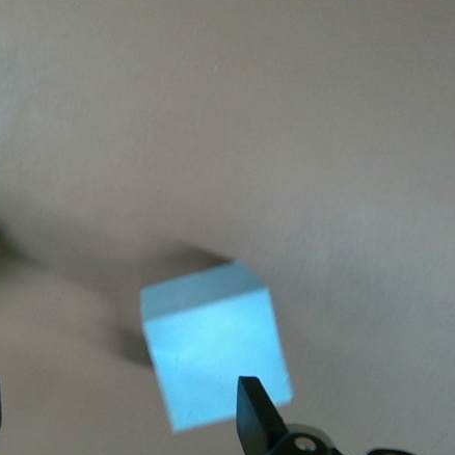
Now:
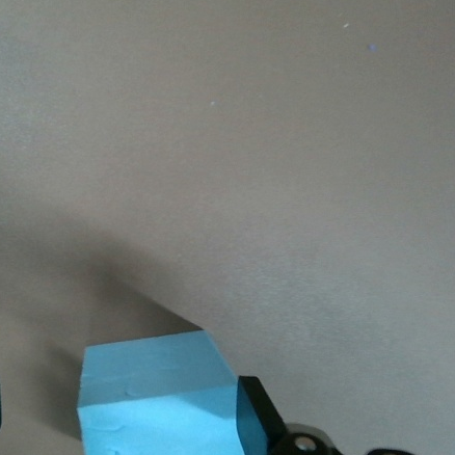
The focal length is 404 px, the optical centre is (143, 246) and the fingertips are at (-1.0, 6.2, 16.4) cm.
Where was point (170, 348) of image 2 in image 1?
[210, 279]
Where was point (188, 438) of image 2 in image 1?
[232, 337]
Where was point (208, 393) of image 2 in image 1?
[243, 300]
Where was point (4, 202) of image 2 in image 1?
[57, 181]
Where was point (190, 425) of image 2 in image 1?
[232, 327]
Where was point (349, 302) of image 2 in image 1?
[363, 230]
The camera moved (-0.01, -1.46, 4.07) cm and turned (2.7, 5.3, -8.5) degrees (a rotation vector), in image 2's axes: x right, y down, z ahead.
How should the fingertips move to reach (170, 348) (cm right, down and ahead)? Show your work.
Match in image 1: (210, 279)
Lens distortion: small
Without the rotation = (210, 279) rotated by (-2.7, -5.3, 8.5) degrees = (165, 305)
Disparity in y = 305 − 348 = -43 px
Pixels from centre = 305 − 246 = 59 px
Depth = (focal length × move down − pixels from centre × move ahead) ÷ disparity = (404 × (-1.46) − 59 × 4.07) ÷ (-43) = (-589.84 − 240.13) ÷ (-43) = -829.97 ÷ (-43) = 19.3 cm
Right of the camera = (x − centre x) × depth ÷ focal length = (170 − 143) × 19.3 ÷ 404 = 1.3 cm
Down from the camera = (y − centre y) × depth ÷ focal length = (348 − 246) × 19.3 ÷ 404 = 4.9 cm
Offset = (right, down, depth) − fingertips = (1.3, 4.9, 19.3) − (-1.0, 6.2, 16.4) = (2.3, -1.3, 2.9) cm
Between the fingers? no
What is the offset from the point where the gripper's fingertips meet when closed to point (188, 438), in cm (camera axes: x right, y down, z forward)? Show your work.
Match in image 1: (232, 337)
Lens distortion: small
Without the rotation = (232, 337) rotated by (-2.7, -5.3, 8.5) degrees = (179, 365)
Disparity in y = 365 − 438 = -73 px
Pixels from centre = 365 − 246 = 119 px
Depth = (focal length × move down − pixels from centre × move ahead) ÷ disparity = (404 × (-1.46) − 119 × 4.07) ÷ (-73) = (-589.84 − 484.33) ÷ (-73) = -1074.17 ÷ (-73) = 14.7 cm
Right of the camera = (x − centre x) × depth ÷ focal length = (188 − 143) × 14.7 ÷ 404 = 1.6 cm
Down from the camera = (y − centre y) × depth ÷ focal length = (438 − 246) × 14.7 ÷ 404 = 7.0 cm
Offset = (right, down, depth) − fingertips = (1.6, 7.0, 14.7) − (-1.0, 6.2, 16.4) = (2.6, 0.8, -1.7) cm
Between the fingers? maybe
